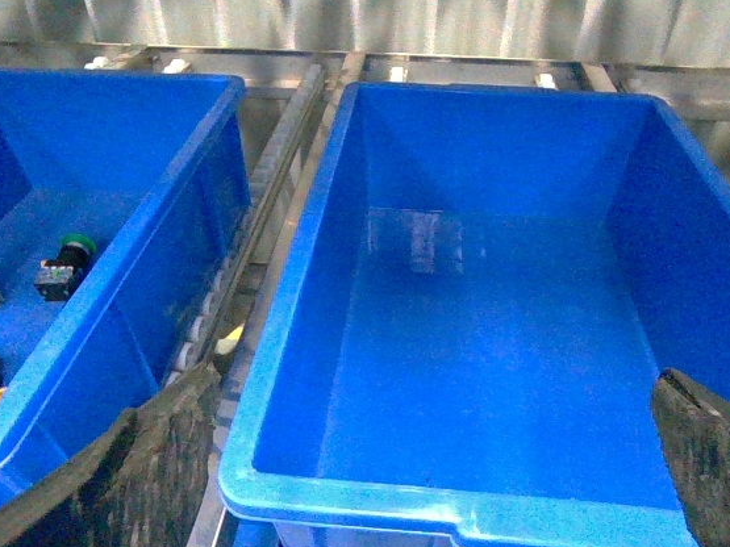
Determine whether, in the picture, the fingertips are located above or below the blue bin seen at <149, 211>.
below
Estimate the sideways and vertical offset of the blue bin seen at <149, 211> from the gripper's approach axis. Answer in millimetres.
197 millimetres to the left, 105 millimetres down
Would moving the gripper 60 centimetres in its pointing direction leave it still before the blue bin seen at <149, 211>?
no
